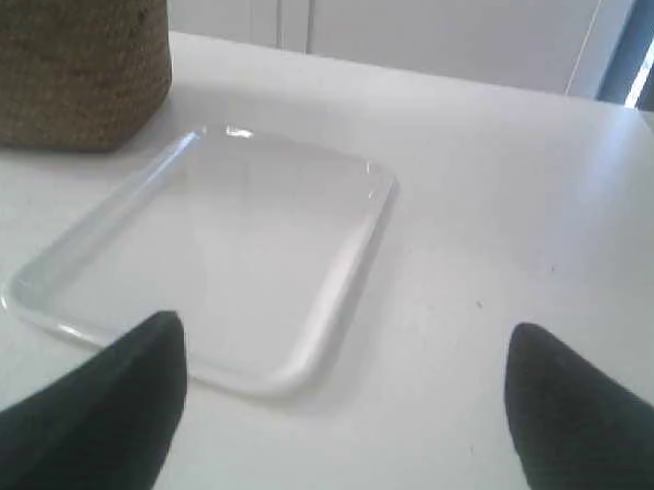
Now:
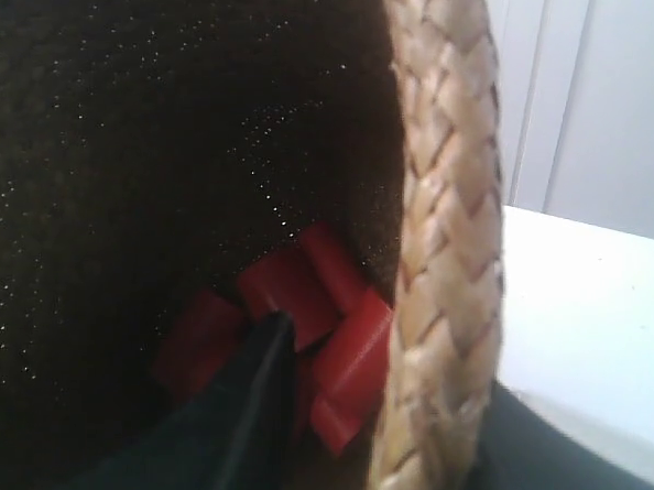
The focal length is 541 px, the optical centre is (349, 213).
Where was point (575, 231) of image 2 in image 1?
[286, 58]
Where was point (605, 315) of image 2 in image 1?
[295, 95]
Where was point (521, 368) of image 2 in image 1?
[226, 122]
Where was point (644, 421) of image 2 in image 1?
[309, 139]
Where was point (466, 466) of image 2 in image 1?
on the gripper
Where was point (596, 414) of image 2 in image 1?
[275, 138]
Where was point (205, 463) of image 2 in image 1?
on the gripper
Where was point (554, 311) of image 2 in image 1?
[258, 95]
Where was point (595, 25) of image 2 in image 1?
out of view
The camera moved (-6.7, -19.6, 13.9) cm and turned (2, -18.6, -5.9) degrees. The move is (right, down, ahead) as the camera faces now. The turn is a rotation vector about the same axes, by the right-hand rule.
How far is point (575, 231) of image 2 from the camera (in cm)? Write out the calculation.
Match in image 1: (286, 58)
Lens distortion: small
Without the rotation = (286, 58) rotated by (-2, 18.6, 5.9) degrees = (479, 79)
Parallax in y = 79 - 231 = -152 px
Pixels from centre = 79 - 213 = -134 px
Depth = (focal length * move down - pixels from centre * move ahead) / parallax = (541 * (-19.6) - (-134) * 13.9) / (-152) = (-10603.6 - (-1862.6)) / (-152) = -8741 / (-152) = 57.5 cm
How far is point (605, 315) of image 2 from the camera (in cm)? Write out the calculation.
Match in image 1: (295, 95)
Lens distortion: small
Without the rotation = (295, 95) rotated by (-2, 18.6, 5.9) degrees = (484, 116)
Parallax in y = 116 - 315 = -199 px
Pixels from centre = 116 - 213 = -97 px
Depth = (focal length * move down - pixels from centre * move ahead) / parallax = (541 * (-19.6) - (-97) * 13.9) / (-199) = (-10603.6 - (-1348.3)) / (-199) = -9255.3 / (-199) = 46.5 cm
